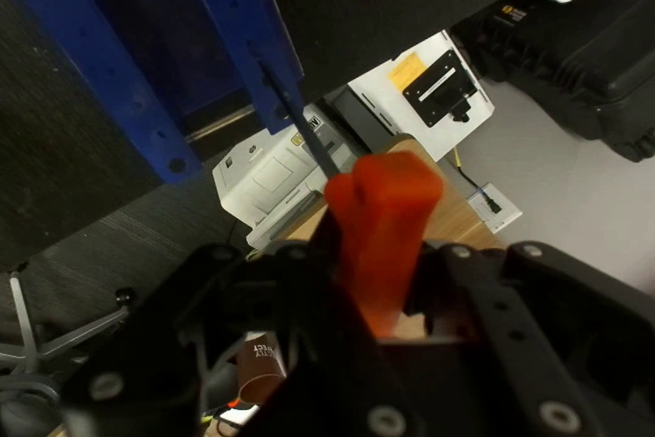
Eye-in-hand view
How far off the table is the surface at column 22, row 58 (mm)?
0 mm
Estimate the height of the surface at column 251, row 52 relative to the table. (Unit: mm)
82 mm
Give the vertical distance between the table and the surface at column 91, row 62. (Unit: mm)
79 mm
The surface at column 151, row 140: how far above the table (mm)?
79 mm
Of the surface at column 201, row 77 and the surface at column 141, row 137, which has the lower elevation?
The surface at column 201, row 77
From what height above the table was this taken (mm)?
316 mm
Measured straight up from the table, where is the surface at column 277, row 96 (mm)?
82 mm
